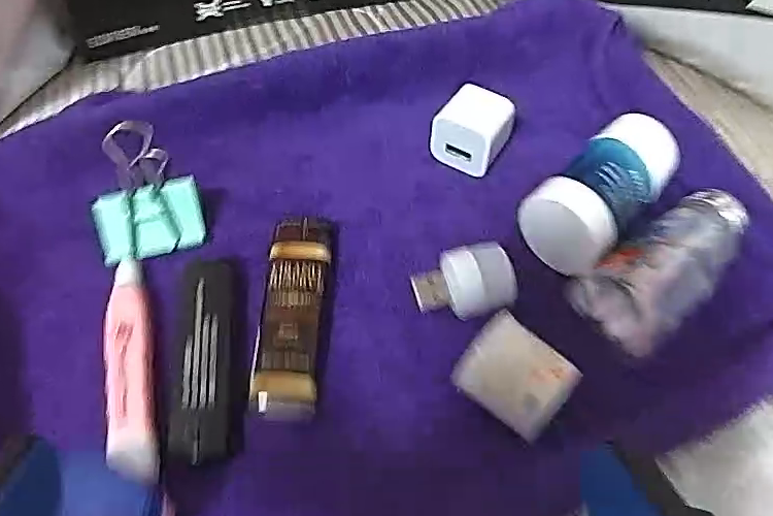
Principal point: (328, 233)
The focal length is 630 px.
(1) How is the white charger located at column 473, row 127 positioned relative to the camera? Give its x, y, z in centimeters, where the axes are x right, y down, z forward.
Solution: 6.3, -5.5, 25.5
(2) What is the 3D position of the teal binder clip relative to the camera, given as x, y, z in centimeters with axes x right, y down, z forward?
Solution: -6.8, -1.8, 24.8
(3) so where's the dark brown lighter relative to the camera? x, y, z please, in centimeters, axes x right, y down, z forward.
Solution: -0.8, -0.5, 23.8
